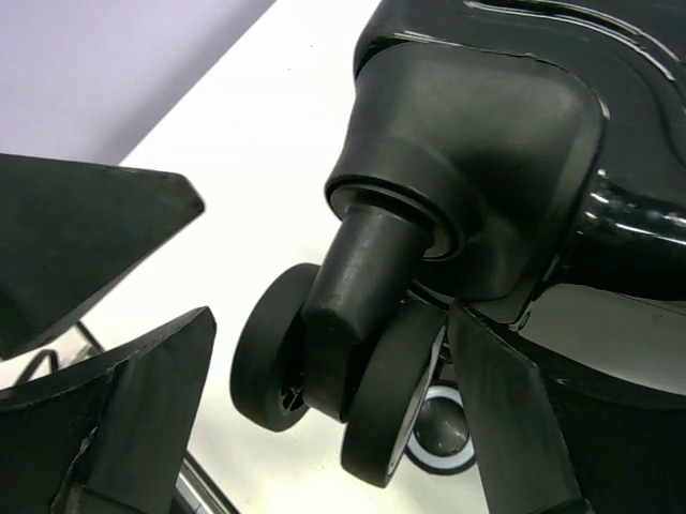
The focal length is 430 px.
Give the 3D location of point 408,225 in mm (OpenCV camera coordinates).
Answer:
(18, -10, 120)

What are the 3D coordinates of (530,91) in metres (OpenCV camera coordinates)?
(0.051, -0.047, 0.116)

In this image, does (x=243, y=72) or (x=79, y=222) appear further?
(x=243, y=72)

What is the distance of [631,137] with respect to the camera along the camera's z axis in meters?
0.113

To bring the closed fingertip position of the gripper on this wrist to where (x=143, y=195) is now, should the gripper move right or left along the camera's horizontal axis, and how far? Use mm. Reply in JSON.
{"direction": "left", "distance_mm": 51}

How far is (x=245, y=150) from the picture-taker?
0.437 meters

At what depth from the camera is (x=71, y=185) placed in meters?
0.116

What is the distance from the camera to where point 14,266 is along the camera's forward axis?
0.118 m

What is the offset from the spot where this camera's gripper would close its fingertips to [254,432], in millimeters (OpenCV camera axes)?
(-63, 111, 171)

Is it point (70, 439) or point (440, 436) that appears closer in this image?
point (70, 439)

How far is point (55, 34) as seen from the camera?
1.315 ft

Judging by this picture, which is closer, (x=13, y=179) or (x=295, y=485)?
(x=13, y=179)

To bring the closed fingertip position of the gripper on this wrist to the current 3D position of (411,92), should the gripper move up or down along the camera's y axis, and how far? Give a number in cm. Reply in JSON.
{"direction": "up", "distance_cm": 6.8}

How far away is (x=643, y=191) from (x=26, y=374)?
479mm

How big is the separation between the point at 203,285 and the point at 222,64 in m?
0.284

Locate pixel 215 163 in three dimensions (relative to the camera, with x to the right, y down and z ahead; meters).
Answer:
(-0.134, -0.101, 0.440)

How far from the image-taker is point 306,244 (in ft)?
1.222

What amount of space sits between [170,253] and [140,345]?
32.7 centimetres

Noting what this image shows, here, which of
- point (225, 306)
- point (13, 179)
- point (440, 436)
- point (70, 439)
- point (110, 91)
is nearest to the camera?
point (70, 439)

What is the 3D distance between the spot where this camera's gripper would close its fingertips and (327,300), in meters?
0.034

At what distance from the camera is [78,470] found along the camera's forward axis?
7.5 centimetres

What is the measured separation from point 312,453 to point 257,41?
45.6 centimetres

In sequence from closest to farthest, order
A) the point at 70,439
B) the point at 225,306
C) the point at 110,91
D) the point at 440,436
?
the point at 70,439 < the point at 440,436 < the point at 225,306 < the point at 110,91

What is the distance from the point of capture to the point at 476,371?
0.120 meters

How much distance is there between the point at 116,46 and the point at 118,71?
25 millimetres

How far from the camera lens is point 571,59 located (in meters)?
0.116

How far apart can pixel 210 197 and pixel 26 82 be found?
0.205 metres
